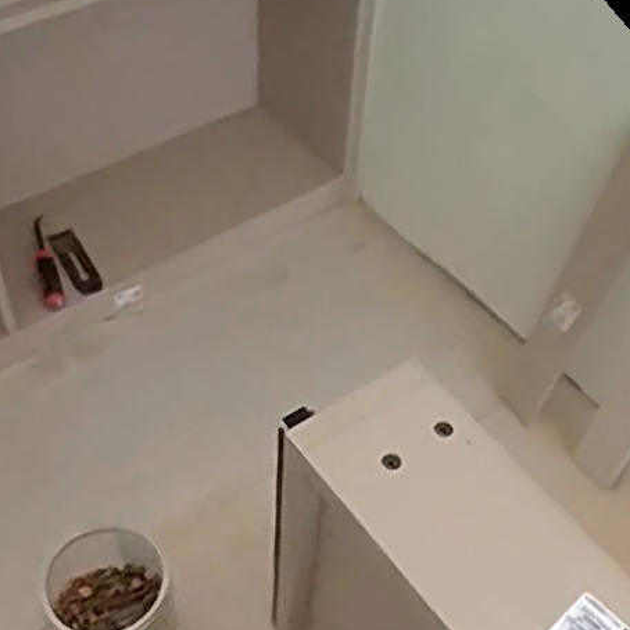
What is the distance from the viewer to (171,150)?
2.187 metres

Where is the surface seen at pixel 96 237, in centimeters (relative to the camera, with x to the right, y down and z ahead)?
(-48.1, -16.9, 208.3)

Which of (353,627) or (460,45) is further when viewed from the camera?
(460,45)

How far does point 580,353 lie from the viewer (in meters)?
1.676

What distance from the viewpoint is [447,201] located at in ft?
7.037

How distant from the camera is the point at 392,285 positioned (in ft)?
6.757

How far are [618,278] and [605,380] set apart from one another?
0.185 meters

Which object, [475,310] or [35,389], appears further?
[475,310]

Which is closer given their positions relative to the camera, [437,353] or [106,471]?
[106,471]

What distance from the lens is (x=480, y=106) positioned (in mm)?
2054

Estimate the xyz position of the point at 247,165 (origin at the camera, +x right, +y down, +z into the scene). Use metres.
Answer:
(-0.163, -0.360, 2.294)

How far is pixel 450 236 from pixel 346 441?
5.413ft

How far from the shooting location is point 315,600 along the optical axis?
29.49 inches

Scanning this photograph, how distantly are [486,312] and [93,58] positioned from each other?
38.85 inches

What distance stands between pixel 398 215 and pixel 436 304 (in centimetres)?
23.8

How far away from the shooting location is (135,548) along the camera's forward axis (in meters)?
0.793

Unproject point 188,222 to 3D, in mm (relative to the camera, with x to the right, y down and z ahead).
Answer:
(-298, -217, 2226)

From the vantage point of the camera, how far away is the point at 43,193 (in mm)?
1998

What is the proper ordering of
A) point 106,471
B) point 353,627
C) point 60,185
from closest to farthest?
point 353,627
point 106,471
point 60,185

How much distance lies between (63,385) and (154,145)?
26.23 inches

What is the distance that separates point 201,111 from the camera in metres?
2.196

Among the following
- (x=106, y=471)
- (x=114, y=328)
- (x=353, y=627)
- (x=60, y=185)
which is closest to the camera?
(x=353, y=627)

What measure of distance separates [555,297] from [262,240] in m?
0.663
